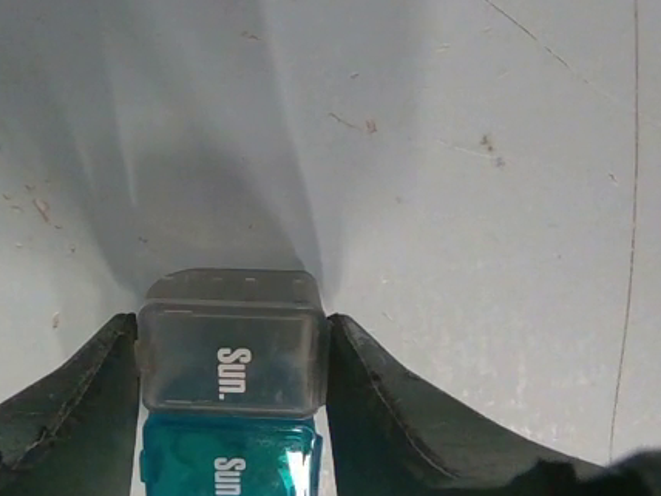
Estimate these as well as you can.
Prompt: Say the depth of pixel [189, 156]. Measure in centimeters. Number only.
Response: 14.1

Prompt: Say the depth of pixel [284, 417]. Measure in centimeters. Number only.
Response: 14.3

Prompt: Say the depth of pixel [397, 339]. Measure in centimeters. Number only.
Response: 16.4

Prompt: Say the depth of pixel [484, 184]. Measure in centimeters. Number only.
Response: 15.0

